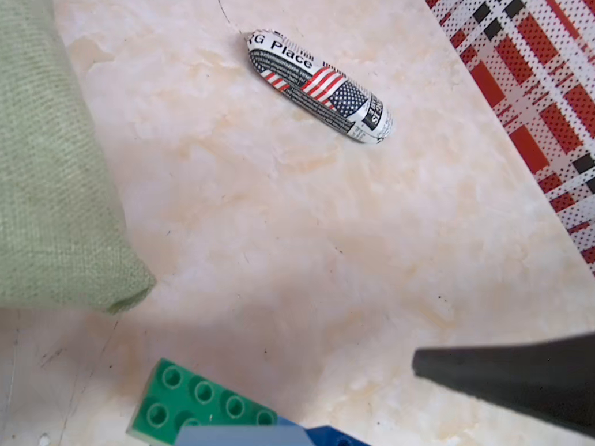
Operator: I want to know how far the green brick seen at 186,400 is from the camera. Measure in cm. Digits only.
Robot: 17.5
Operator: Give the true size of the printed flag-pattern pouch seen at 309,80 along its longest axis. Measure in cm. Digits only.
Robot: 15.8
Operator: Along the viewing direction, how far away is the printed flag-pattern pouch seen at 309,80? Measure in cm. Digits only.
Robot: 35.6
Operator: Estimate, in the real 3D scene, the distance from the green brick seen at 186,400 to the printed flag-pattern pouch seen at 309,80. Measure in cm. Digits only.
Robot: 29.4
